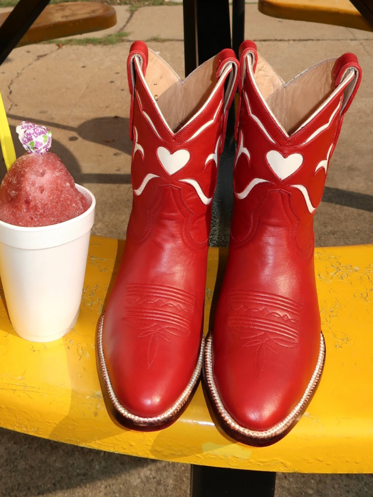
How far away does the purple and white wrapper at pixel x=34, y=138 sit from the point where this was shot?
A) 158 millimeters
B) 1207 millimeters
C) 613 millimeters
D) 311 millimeters
Answer: C) 613 millimeters
Say the depth of the boot pull strap at pixel x=231, y=85.
A) 1001 millimeters
B) 691 millimeters
Answer: B) 691 millimeters
does the spot at x=48, y=349 sit further than 500 millimeters away from the lens
A) Yes
B) No
Answer: A) Yes
